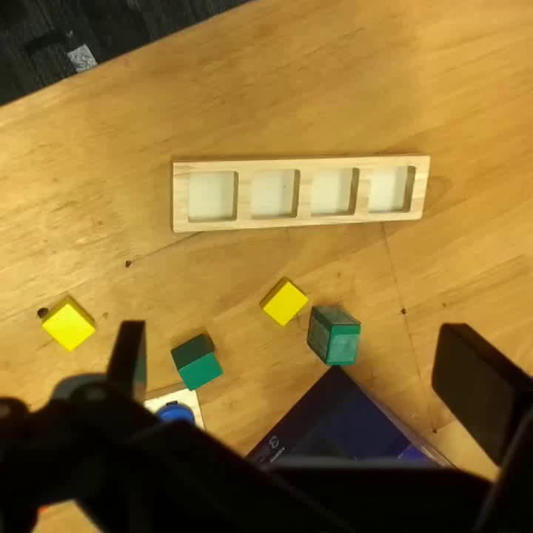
What gripper opening do I need for the tray?
approx. 54 millimetres
Estimate the green block's real width, not how big it looks in the image.
approx. 44 millimetres
Which is farther out, the table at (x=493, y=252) or the tray?
the table
